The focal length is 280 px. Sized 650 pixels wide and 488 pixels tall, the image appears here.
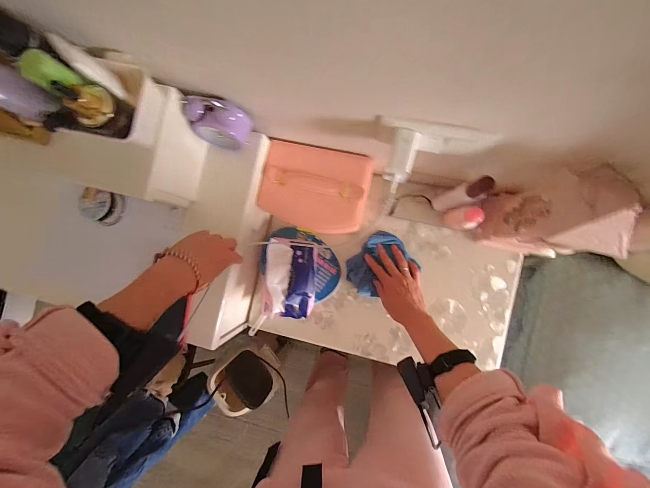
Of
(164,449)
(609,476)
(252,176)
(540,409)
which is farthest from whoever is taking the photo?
(164,449)

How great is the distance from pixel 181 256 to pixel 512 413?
1.473ft

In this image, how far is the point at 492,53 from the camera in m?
0.492

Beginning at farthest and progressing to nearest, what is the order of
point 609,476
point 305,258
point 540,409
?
point 305,258 → point 540,409 → point 609,476

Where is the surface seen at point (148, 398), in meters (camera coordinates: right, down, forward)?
(-0.480, 0.420, 0.763)

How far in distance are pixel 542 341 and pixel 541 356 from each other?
3.2cm

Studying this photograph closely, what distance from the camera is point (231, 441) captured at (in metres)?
1.275

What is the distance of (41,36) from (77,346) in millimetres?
329

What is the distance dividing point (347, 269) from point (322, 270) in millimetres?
57

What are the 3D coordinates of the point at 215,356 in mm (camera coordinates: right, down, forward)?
(-408, 417, 1042)

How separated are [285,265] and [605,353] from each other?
666 millimetres

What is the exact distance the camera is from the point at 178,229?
20.39 inches

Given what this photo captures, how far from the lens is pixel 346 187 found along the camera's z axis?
0.516m

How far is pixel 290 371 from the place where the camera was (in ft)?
3.927

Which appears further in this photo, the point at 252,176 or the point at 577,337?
the point at 577,337

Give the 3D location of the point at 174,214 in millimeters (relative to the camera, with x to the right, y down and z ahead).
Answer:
(-273, -54, 511)

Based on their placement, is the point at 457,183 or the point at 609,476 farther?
the point at 457,183

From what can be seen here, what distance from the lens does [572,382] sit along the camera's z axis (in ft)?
1.892

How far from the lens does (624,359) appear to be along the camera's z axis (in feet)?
1.834

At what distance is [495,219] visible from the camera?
53.9cm

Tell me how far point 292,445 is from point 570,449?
496 millimetres

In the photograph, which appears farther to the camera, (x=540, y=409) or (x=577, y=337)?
(x=577, y=337)

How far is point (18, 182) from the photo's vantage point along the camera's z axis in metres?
0.682
